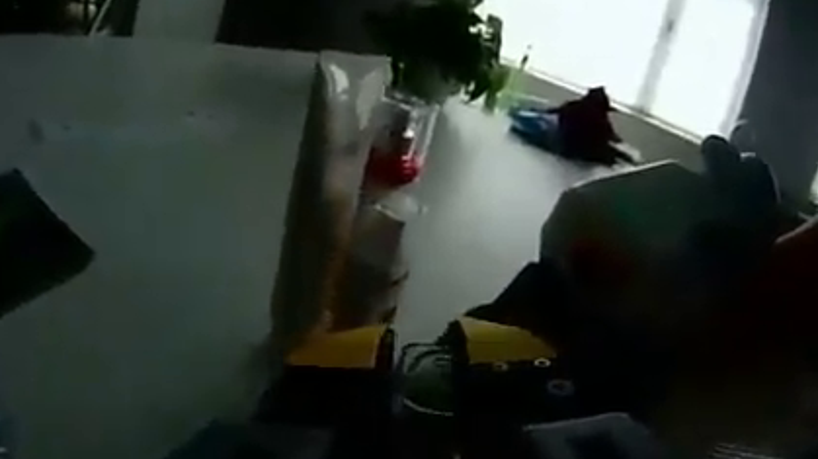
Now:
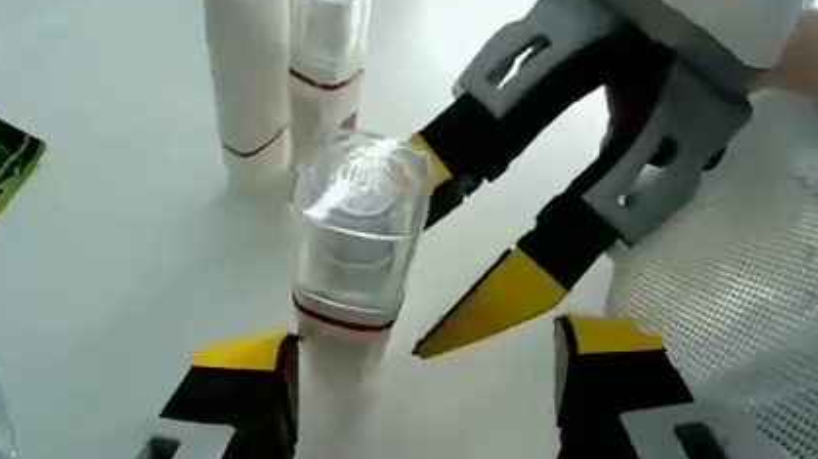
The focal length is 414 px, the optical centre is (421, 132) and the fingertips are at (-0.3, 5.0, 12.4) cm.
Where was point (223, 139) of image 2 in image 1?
[273, 305]
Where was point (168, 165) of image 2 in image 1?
[210, 309]
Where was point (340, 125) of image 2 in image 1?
[381, 315]
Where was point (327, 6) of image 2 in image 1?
[390, 221]
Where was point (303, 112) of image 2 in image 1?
[350, 297]
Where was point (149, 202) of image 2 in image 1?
[190, 336]
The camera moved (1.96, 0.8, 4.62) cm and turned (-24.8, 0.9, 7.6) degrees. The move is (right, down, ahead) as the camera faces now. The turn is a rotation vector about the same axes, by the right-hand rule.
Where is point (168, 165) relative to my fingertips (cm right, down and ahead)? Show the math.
In image 1: (210, 309)
Lens distortion: too large to triangulate
Depth ≈ 22.0 cm
Right of the camera ≈ -15.5 cm
Down from the camera ≈ 2.0 cm
From the fingertips = (right, down, depth) - fingertips = (-15.5, 2.0, 22.0) - (-0.3, 5.0, 12.4) = (-15.2, -3.0, 9.6) cm
Between the fingers? no
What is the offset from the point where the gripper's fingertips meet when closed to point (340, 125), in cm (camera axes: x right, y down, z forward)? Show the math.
In image 1: (381, 315)
Lens distortion: small
With the camera's turn undone = (381, 315) rotated by (24.8, -0.9, -7.6) degrees = (389, 129)
Disparity in x = 389 - 340 = 49 px
Pixels from centre = 389 - 421 = -32 px
Depth = (focal length * move right - pixels from centre * move ahead) / disparity = (414 * 1.96 - (-32) * 4.62) / 49 = (811.44 - (-147.84)) / 49 = 959.28 / 49 = 19.6 cm
Right of the camera = (x - centre x) * depth / focal length = (340 - 421) * 19.6 / 414 = -3.8 cm
Down from the camera = (y - centre y) * depth / focal length = (125 - 132) * 19.6 / 414 = -0.3 cm
From the fingertips = (right, down, depth) - fingertips = (-3.8, -0.3, 19.6) - (-0.3, 5.0, 12.4) = (-3.5, -5.3, 7.2) cm
Between the fingers? no
